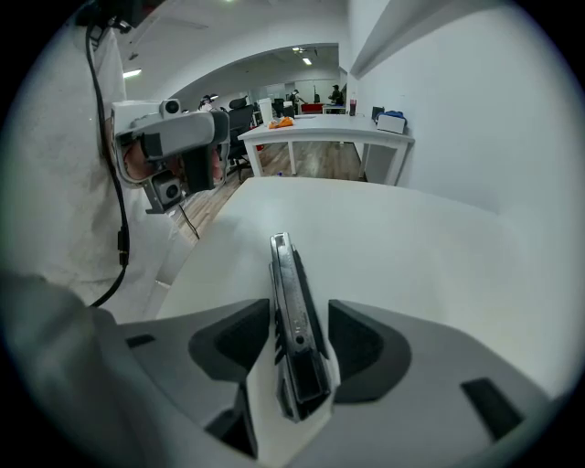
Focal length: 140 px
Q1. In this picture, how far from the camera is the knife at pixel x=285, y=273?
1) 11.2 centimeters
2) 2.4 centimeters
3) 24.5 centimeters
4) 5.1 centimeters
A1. 1) 11.2 centimeters

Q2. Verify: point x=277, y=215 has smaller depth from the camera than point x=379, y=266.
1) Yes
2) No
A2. 2) No

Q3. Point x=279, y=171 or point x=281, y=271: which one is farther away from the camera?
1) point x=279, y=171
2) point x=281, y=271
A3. 1) point x=279, y=171

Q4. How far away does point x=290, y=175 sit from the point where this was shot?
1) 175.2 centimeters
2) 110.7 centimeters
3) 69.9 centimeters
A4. 1) 175.2 centimeters

